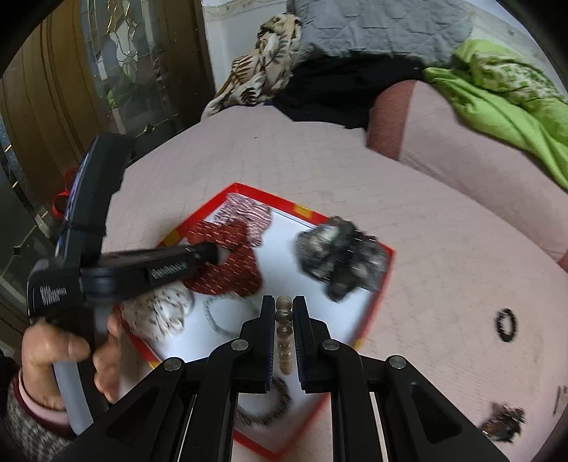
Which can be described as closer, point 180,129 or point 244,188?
point 244,188

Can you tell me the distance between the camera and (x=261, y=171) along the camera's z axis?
0.40m

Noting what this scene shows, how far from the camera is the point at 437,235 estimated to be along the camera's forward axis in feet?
0.94

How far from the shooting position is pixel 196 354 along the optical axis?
0.633 feet

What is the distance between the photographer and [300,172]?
395 mm

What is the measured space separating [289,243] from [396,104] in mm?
448

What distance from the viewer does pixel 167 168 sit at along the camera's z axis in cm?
45.2

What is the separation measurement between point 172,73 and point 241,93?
18.65 inches

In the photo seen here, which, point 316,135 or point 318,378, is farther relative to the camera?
point 316,135

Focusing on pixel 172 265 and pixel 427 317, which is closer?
pixel 172 265

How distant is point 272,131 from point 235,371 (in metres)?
0.55

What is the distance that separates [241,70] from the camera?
1.816 ft

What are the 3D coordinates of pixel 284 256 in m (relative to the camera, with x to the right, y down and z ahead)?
(0.005, 0.014, 0.270)

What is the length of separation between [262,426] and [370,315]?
15.0cm

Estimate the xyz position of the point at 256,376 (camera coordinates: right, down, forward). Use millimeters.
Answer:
(-9, 46, 67)

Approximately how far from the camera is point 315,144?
462mm

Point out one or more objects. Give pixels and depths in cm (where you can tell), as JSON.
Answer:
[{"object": "white patterned scrunchie", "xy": [159, 312], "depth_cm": 18.8}, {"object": "black bead bracelet", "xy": [508, 325]}, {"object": "grey quilt", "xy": [383, 28]}, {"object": "brown bead bracelet", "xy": [284, 333]}]

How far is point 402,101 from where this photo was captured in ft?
1.25
